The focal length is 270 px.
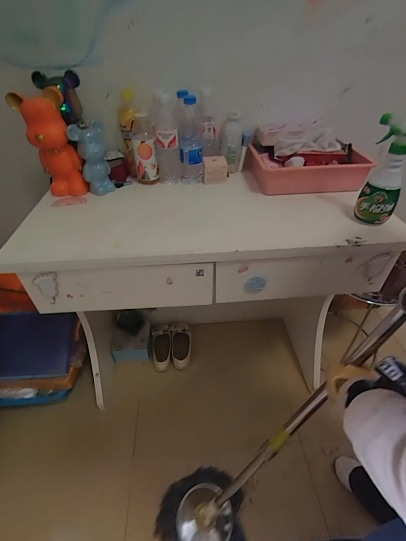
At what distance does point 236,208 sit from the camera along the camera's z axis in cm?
75.5

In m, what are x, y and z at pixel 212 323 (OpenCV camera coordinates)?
(0.046, 0.268, 1.371)

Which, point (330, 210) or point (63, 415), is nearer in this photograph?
point (330, 210)

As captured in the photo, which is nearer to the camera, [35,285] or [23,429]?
[35,285]

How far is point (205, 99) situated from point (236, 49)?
16.1 cm

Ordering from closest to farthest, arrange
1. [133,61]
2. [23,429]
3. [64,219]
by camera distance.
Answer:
1. [64,219]
2. [133,61]
3. [23,429]

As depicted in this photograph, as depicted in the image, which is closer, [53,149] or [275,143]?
[53,149]

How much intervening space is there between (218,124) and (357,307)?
1.145 meters

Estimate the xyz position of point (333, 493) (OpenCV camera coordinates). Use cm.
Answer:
(44.0, 75.2, 91.6)

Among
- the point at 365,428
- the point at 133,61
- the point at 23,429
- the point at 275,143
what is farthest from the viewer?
the point at 23,429

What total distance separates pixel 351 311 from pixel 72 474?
1.421 m

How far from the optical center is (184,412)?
115.1 cm

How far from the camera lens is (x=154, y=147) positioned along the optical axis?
29.31 inches

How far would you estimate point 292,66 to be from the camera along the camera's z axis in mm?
847

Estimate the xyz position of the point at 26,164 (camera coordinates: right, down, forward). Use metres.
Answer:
(-0.836, -0.502, 1.291)

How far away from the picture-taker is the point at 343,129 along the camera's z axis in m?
0.860

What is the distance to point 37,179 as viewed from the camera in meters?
1.387

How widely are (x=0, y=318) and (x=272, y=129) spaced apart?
1.165 meters

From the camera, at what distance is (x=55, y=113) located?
0.637m

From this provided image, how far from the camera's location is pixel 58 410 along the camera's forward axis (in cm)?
106.1

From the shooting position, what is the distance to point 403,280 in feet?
3.002

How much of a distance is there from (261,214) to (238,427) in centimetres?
88.4

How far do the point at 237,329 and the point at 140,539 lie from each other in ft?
2.713
